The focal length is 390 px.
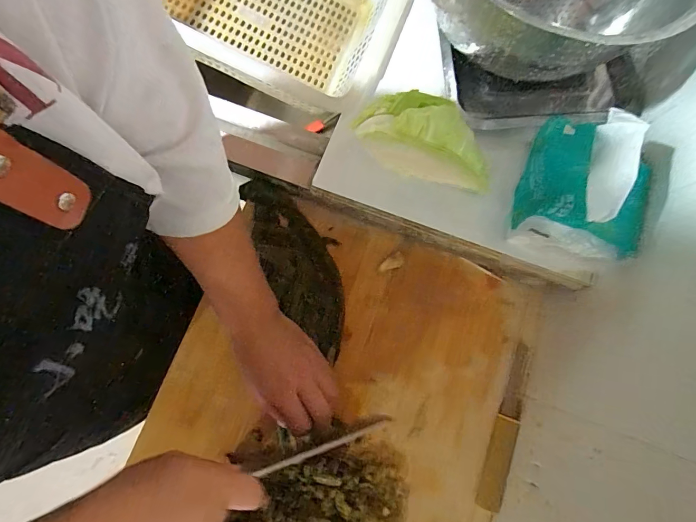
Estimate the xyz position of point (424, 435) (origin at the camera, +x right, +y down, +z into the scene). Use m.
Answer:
(0.085, 0.193, 0.443)

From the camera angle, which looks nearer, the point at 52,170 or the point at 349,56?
the point at 52,170

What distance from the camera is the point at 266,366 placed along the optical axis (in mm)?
384

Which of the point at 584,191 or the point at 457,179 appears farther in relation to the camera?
the point at 457,179

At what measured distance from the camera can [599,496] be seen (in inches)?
11.56

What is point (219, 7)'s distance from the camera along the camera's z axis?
491mm

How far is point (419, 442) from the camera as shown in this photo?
0.442 metres

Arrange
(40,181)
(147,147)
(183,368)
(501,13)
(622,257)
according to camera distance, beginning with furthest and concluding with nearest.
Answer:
1. (183,368)
2. (622,257)
3. (501,13)
4. (147,147)
5. (40,181)

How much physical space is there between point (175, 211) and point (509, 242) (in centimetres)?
31.1

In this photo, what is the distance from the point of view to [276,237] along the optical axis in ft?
1.549

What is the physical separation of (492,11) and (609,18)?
157mm

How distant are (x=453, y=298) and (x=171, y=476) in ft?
1.092

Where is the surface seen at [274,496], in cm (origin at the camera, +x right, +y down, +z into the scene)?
(-7.6, 24.1, 41.0)

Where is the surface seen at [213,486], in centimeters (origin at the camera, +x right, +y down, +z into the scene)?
(-10.1, 16.9, 29.9)

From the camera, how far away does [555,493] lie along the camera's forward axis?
1.129ft

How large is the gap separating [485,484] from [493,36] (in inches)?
17.64

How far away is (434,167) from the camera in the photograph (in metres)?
0.372

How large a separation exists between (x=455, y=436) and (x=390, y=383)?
0.289ft

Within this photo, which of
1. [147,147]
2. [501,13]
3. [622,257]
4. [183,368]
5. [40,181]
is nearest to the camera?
[40,181]

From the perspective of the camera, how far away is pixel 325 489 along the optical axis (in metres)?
0.413

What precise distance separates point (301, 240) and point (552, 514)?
1.159ft

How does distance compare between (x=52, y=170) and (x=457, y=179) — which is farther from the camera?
(x=457, y=179)

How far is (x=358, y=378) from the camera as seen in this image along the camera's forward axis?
0.457m
